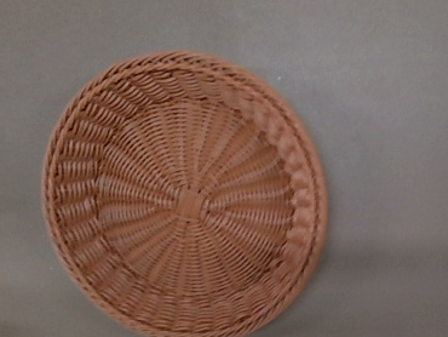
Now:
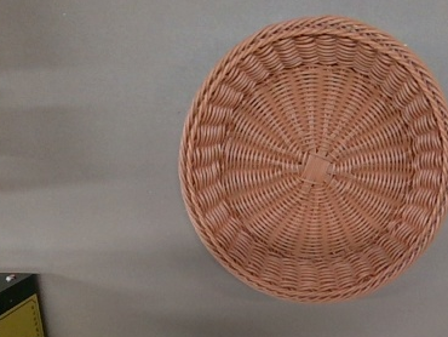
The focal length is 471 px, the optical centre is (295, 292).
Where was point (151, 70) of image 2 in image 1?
[25, 105]
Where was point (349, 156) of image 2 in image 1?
[222, 193]
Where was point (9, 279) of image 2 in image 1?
out of view
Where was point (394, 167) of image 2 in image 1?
[271, 204]
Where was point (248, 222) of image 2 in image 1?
[127, 259]
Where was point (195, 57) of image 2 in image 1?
[67, 91]
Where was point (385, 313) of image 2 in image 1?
out of view
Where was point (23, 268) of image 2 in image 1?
out of view
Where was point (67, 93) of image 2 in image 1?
out of view
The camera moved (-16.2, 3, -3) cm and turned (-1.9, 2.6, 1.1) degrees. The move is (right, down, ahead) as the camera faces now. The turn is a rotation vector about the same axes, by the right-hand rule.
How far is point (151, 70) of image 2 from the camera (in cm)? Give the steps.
Match in image 1: (25, 105)
Lens distortion: small
With the camera's turn undone = (25, 105) rotated by (1.9, -2.6, -1.1) degrees = (-12, 87)
Disparity in x = -12 - 151 = -163 px
Pixels from centre = -12 - 295 = -307 px
Depth = (focal length * move right - pixels from centre * move ahead) / disparity = (471 * (-16.2) - (-307) * (-3)) / (-163) = (-7630.2 - 921) / (-163) = -8551.2 / (-163) = 52.5 cm
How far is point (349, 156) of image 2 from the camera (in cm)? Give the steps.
Match in image 1: (222, 193)
Lens distortion: small
With the camera's turn undone = (222, 193) rotated by (1.9, -2.6, -1.1) degrees = (197, 177)
Disparity in x = 197 - 349 = -152 px
Pixels from centre = 197 - 295 = -98 px
Depth = (focal length * move right - pixels from centre * move ahead) / disparity = (471 * (-16.2) - (-98) * (-3)) / (-152) = (-7630.2 - 294) / (-152) = -7924.2 / (-152) = 52.1 cm
